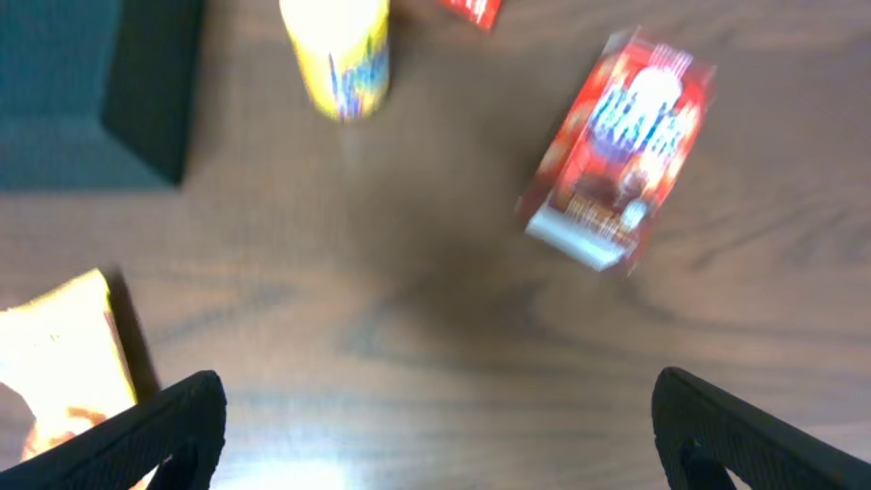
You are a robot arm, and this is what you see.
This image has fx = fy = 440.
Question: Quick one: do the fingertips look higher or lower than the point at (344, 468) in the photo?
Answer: In the photo, the fingertips appear higher than the point at (344, 468).

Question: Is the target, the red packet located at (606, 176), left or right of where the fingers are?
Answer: Right, judging by the image.

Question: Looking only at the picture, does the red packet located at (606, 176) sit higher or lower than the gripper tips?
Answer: The red packet located at (606, 176) is higher in the picture.

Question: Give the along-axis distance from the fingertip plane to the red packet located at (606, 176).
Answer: About 7.0 in along the axis.

